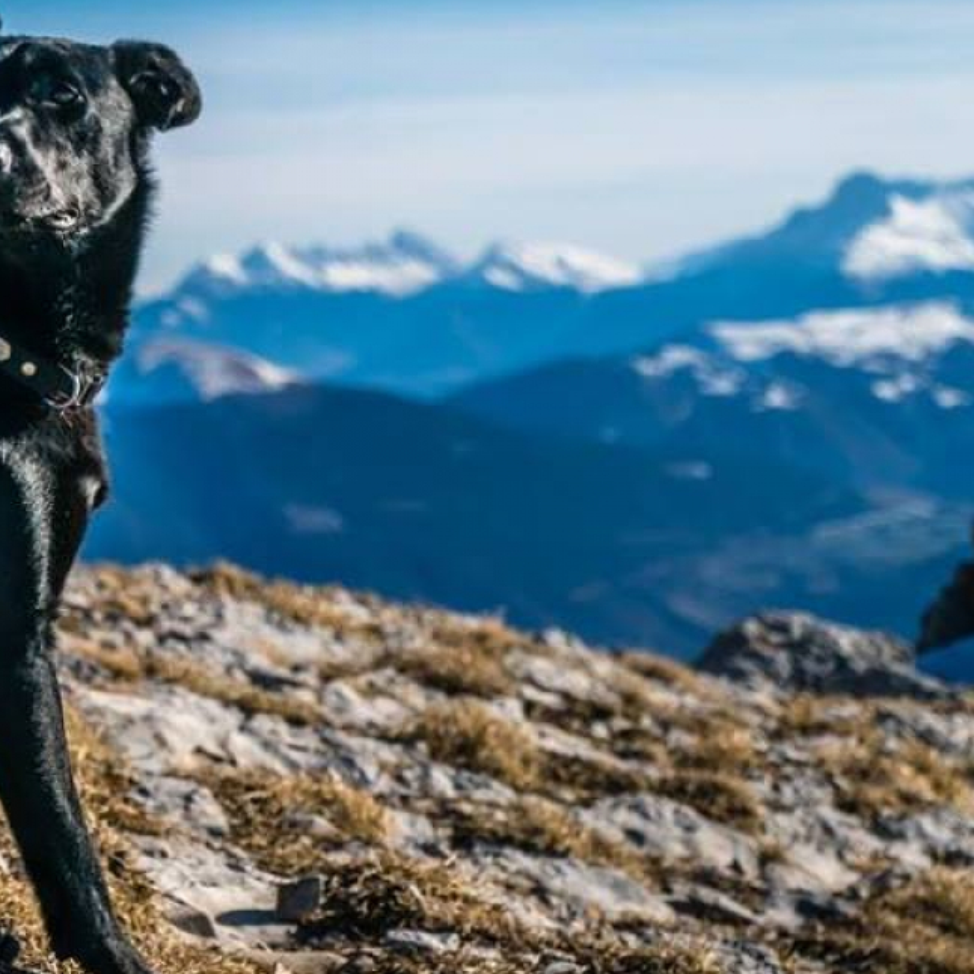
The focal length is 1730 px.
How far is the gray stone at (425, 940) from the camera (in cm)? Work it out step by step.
Opposite edges: (383, 938), (458, 946)
Physical size ≈ 37.9 cm
Size in the image = √((458 - 383)² + (946 - 938)²) = 75 px
Distance from the camera = focal length · physical size / size in the image = 1730 · 37.9 / 75 = 874.2 cm
